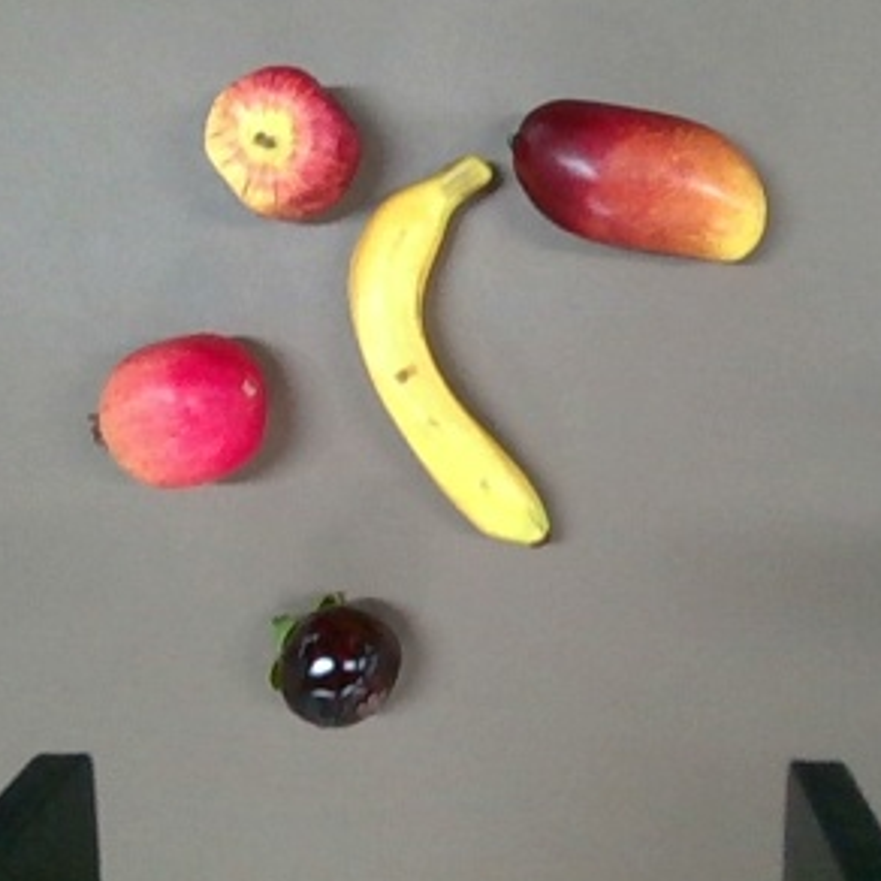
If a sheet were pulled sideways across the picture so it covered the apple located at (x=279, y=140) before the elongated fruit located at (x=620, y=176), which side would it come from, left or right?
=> Left
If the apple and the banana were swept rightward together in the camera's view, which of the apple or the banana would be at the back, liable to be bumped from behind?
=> The apple
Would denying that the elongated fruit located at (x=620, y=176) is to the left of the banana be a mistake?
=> No
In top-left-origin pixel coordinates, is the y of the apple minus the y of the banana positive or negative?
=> Negative
